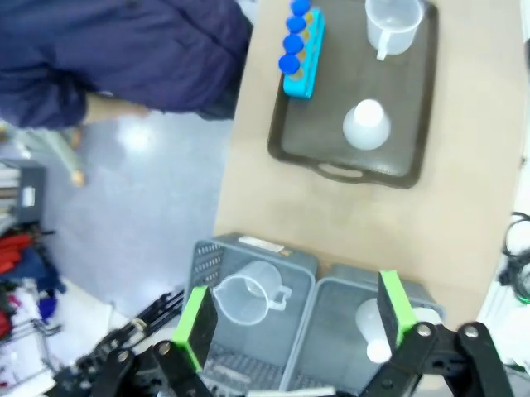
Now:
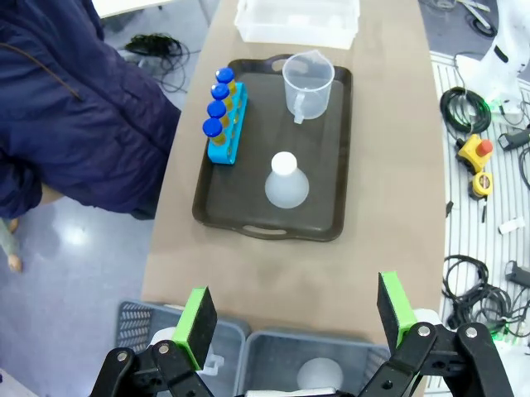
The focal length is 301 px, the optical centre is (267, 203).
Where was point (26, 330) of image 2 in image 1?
[92, 241]
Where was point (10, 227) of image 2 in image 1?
[72, 145]
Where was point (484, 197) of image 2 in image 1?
out of view
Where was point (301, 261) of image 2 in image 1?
[375, 204]
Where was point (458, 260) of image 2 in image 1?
[521, 218]
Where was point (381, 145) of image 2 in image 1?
[465, 92]
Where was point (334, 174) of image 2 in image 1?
[415, 117]
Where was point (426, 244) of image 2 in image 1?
[495, 203]
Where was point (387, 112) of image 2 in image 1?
[474, 56]
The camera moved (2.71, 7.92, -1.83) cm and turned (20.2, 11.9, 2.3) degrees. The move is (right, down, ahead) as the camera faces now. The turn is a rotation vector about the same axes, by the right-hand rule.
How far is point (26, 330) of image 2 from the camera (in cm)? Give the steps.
Same point in image 1: (92, 241)
Lens distortion: too large to triangulate
Depth by eye ≈ 147.2 cm
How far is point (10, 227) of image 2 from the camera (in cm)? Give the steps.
Same point in image 1: (72, 145)
Lens distortion: too large to triangulate
Depth by eye ≈ 158.2 cm
